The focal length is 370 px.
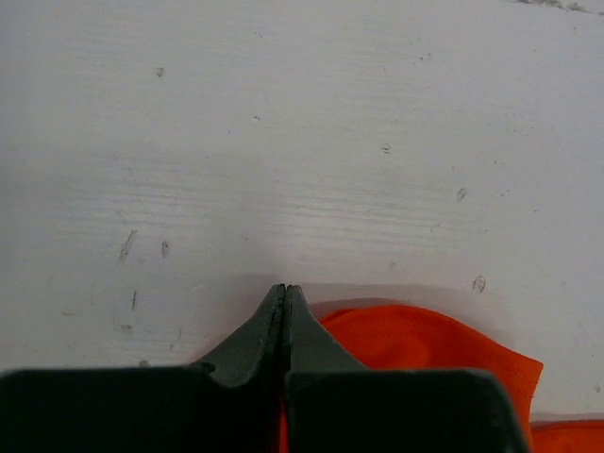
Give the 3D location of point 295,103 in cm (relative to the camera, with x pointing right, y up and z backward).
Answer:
(-0.6, 5.7, -16.5)

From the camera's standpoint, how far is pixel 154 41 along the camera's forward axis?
0.156 metres

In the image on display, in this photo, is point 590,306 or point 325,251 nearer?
point 325,251

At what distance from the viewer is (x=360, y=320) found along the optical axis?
0.540ft

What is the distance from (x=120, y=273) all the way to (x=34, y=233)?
3.8cm

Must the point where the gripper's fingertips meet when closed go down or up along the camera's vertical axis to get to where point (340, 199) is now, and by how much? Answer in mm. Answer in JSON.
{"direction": "up", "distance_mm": 38}

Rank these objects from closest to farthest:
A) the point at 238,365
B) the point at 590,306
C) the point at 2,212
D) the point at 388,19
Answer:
the point at 238,365 < the point at 2,212 < the point at 388,19 < the point at 590,306

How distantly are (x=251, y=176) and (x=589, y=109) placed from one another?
6.97 inches

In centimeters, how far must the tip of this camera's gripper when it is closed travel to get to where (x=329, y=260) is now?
3.0

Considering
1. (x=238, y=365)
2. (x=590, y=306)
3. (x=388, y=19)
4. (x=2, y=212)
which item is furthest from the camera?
(x=590, y=306)

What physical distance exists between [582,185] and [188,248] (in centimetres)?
20.0

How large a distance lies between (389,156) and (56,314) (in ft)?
0.529

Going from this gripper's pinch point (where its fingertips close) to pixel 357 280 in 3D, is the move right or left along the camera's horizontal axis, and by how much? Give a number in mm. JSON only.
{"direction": "right", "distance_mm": 31}

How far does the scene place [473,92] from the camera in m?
0.178

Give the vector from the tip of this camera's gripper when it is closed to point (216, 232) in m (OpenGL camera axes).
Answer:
(-0.032, 0.023, -0.013)

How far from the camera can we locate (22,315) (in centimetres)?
15.1

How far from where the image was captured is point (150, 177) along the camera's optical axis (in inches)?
6.18

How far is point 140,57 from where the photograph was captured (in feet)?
0.508

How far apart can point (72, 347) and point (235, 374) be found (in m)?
0.124

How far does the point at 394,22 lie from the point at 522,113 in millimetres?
78

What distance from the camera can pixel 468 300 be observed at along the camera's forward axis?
18.1 centimetres

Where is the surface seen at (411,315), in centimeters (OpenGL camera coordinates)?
(4.7, -3.9, -16.7)

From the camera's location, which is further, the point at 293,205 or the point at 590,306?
the point at 590,306

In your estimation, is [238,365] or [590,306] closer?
[238,365]

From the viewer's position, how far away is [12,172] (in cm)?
14.9

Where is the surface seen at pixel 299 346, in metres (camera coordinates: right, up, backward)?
(-0.002, -0.027, -0.086)

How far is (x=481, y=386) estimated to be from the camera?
0.108ft
